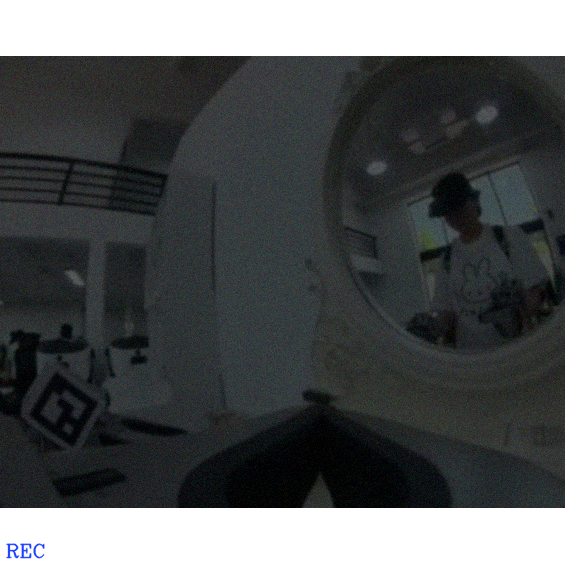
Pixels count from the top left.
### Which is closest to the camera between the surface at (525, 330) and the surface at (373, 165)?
The surface at (525, 330)

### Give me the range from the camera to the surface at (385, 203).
0.397 m

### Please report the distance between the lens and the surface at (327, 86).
0.507 m

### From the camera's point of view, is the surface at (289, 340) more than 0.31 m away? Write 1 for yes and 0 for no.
1

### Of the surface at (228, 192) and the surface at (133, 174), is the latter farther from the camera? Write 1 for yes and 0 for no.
1

